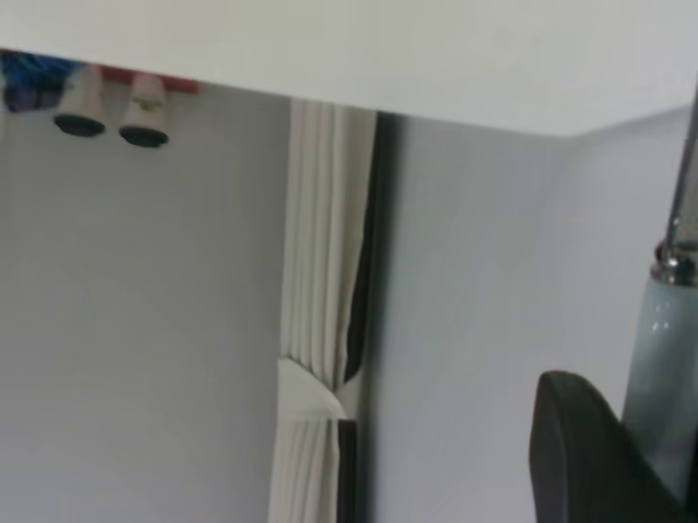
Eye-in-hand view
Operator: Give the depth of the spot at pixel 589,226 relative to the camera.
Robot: 0.63 metres
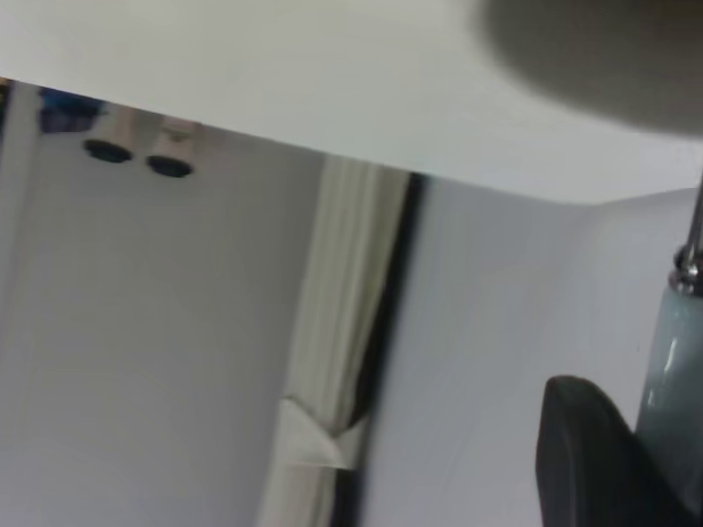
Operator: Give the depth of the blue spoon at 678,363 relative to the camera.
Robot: 0.10 metres
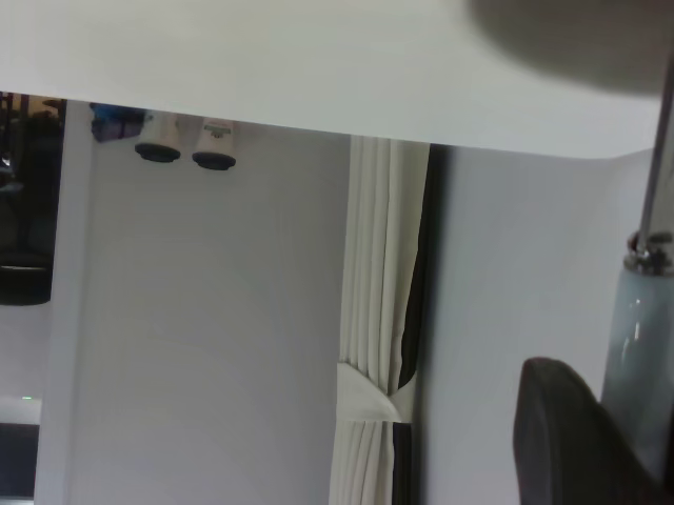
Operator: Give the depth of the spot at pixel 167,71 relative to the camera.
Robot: 0.46 metres
